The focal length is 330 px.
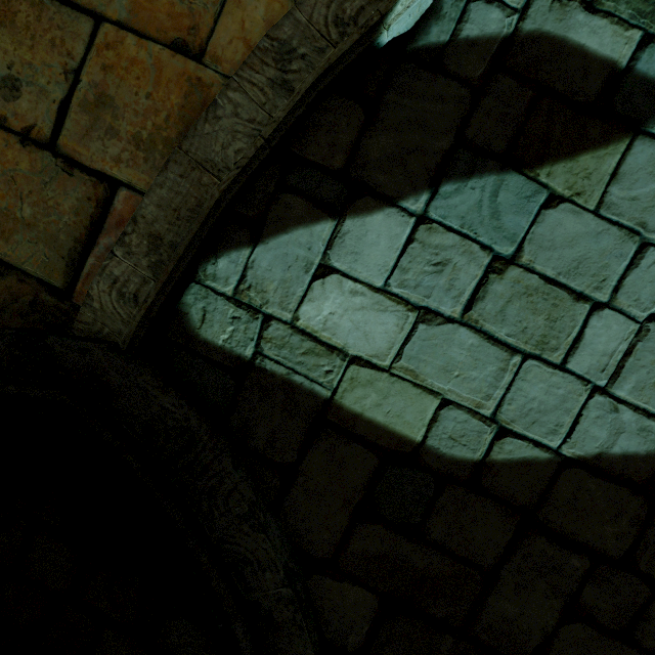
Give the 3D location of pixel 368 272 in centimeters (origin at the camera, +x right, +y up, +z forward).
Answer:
(22, 29, 171)

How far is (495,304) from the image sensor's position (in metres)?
1.68

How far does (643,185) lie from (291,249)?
5.77 ft

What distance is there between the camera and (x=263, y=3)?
1.59 meters

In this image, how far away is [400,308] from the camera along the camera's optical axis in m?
1.72

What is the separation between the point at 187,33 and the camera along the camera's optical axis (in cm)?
162

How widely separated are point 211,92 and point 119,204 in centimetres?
74

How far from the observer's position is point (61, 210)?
5.67 ft

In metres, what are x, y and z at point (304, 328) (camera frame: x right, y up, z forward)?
(-0.12, 0.00, 1.75)

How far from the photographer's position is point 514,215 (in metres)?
1.64

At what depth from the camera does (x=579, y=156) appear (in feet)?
5.26

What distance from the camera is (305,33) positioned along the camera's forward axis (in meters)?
1.56

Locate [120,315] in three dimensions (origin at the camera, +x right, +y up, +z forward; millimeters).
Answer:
(-1094, 62, 1729)

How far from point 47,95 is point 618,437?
344 centimetres

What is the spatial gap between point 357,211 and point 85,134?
1.46m

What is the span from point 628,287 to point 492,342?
70cm

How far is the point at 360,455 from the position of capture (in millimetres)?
1790

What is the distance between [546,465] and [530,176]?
1.49 meters
